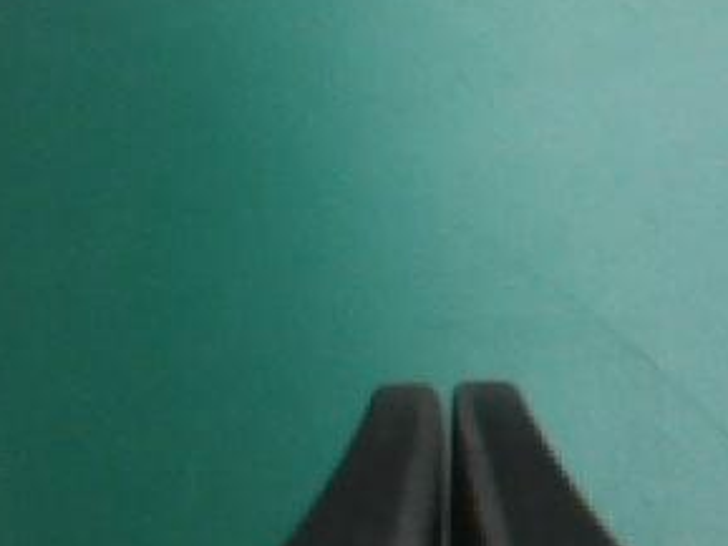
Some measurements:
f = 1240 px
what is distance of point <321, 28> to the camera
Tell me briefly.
Roughly 524 millimeters from the viewpoint.
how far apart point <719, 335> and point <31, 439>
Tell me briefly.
Around 237 millimeters, point to point.
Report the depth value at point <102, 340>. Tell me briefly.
Depth: 461 millimeters.
